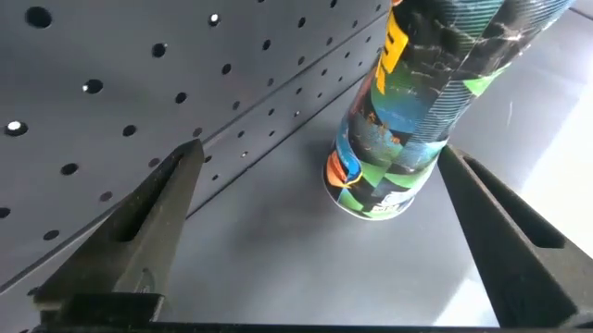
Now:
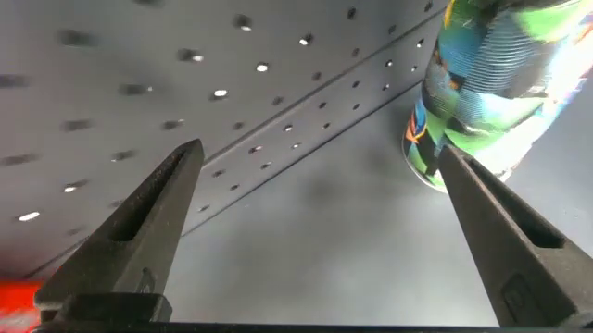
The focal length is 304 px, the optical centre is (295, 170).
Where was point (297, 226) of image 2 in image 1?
[225, 264]
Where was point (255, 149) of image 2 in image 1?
hidden
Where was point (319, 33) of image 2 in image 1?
[237, 63]
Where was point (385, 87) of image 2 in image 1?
[296, 114]
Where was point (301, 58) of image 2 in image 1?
[220, 88]
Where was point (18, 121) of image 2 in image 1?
out of view
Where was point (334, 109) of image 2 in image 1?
[251, 138]
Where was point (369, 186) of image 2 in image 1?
[293, 211]
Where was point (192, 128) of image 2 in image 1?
[95, 170]
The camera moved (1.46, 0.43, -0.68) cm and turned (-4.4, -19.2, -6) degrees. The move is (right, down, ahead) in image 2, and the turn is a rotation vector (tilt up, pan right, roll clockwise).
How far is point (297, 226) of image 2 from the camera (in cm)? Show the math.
Match in image 1: (225, 264)
Lens distortion: small
With the camera's turn undone = (225, 264) rotated by (4.4, 19.2, 6) degrees = (321, 235)
Shift in x = 321 - 297 = 24 px
Pixels from centre = 321 - 295 = 26 px
Depth = (focal length · move right - pixels from centre · move ahead) / shift = (304 · 1.46 - 26 · (-0.68)) / 24 = (443.84 - (-17.68)) / 24 = 461.52 / 24 = 19.2 cm
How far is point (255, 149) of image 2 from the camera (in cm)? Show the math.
Match in image 1: hidden, so can't triangulate
Depth ≈ 18.3 cm
